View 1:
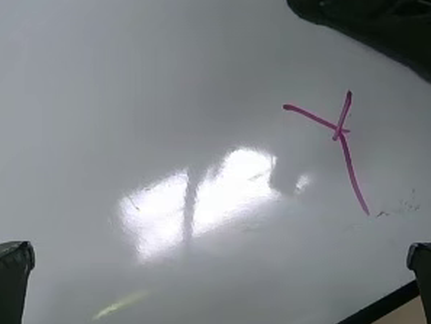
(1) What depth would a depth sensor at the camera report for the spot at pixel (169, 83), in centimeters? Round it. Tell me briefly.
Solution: 17 cm.
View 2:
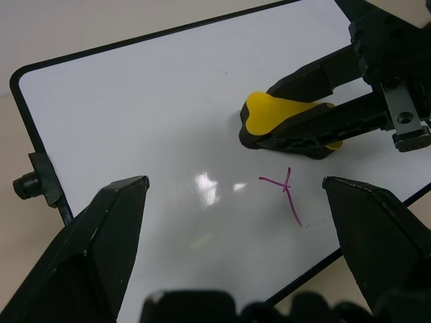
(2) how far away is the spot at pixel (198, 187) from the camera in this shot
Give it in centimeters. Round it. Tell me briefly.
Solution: I'd estimate 16 cm.
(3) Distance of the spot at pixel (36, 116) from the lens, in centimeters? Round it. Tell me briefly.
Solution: Around 15 cm.
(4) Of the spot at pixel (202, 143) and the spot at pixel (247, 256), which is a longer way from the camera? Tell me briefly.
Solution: The spot at pixel (202, 143) is further.
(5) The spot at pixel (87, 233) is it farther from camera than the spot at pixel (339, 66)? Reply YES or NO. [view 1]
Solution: NO
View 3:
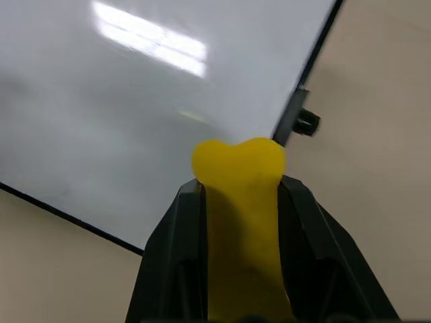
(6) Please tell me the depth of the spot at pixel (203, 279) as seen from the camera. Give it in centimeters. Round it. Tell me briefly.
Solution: The spot at pixel (203, 279) sits about 7 cm away.
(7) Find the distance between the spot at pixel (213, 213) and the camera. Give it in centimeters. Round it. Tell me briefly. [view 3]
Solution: Roughly 9 cm.
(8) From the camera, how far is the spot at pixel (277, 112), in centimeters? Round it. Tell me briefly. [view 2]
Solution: It's roughly 17 cm from the lens.
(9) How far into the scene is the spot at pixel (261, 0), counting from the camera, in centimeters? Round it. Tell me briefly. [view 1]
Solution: Close to 19 cm.
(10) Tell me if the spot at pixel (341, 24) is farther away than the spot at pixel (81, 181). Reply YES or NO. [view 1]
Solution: YES
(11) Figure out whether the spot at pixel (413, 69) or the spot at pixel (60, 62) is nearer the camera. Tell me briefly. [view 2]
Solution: It's the spot at pixel (413, 69).
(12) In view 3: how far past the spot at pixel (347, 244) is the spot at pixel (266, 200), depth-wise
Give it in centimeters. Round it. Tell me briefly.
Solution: Something like 2 cm.
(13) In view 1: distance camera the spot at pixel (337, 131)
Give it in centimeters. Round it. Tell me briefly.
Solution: 18 cm or so.
